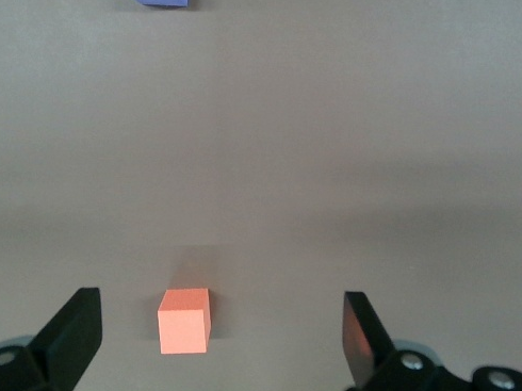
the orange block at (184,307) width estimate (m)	0.067
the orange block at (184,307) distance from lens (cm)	54.8
